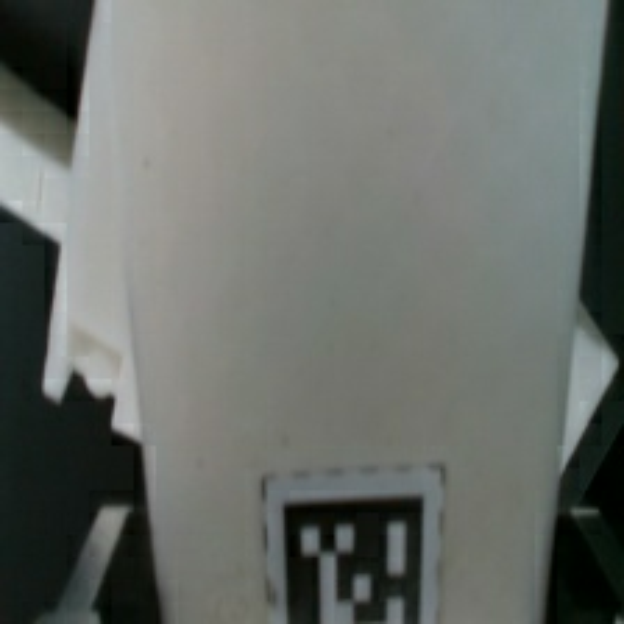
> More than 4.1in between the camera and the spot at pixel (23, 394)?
yes
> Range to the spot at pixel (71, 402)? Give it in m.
0.261m
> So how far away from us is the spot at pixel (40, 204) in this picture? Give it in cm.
20.0cm
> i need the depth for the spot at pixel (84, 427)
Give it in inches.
10.5in
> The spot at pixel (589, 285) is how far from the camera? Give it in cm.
25.5cm
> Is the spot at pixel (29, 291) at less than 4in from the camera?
no
